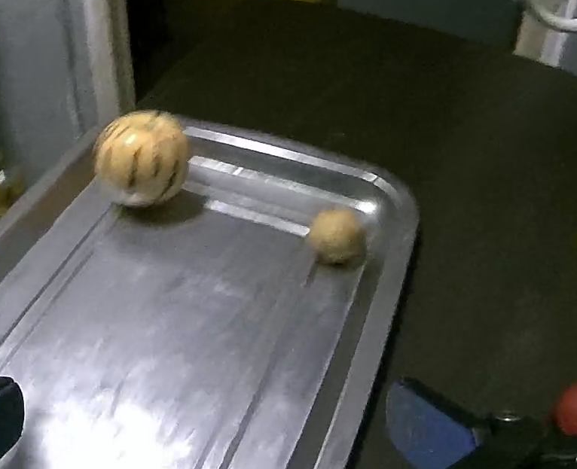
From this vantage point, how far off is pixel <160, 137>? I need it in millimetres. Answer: 282 mm
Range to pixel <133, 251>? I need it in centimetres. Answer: 28.9 cm
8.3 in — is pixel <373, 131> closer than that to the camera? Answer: no
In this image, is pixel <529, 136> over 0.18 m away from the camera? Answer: yes
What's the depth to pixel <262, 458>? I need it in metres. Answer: 0.215 m
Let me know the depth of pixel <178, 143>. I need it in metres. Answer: 0.289 m
